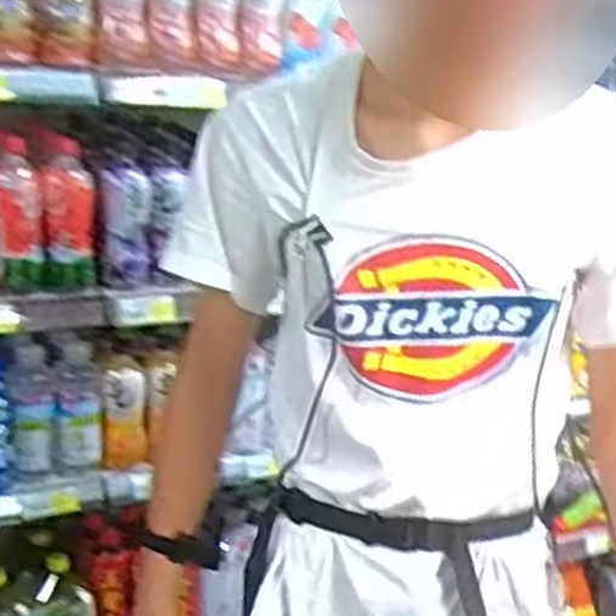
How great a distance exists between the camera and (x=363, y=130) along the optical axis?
96.2 centimetres

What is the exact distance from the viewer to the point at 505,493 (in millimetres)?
983

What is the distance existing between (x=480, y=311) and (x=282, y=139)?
0.265 metres

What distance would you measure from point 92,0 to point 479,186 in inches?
27.33

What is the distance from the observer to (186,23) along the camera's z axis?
1452 mm

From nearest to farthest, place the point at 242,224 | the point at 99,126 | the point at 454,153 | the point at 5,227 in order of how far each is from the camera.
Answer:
the point at 454,153, the point at 242,224, the point at 5,227, the point at 99,126

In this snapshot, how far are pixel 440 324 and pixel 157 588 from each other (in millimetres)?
474

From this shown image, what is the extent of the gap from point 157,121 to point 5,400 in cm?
56.9

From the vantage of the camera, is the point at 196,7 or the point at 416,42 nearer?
the point at 416,42

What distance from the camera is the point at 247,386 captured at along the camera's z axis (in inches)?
63.73

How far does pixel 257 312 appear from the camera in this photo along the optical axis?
43.30 inches

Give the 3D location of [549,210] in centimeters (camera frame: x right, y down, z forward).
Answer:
(24.4, -9.7, 95.8)

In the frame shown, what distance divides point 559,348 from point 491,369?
0.086 metres

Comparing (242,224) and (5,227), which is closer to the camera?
(242,224)

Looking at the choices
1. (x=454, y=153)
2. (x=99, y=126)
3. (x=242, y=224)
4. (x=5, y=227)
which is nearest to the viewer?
(x=454, y=153)

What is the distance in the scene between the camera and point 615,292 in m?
0.984

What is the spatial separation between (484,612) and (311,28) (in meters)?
0.929

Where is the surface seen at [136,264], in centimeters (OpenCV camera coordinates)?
(-25.6, -6.2, 148.1)

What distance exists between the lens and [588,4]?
2.860 feet

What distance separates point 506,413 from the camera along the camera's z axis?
0.957 m

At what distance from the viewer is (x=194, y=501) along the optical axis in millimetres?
1151

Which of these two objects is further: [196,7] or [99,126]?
[99,126]

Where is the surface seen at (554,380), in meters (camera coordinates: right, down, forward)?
(0.263, 0.077, 0.996)
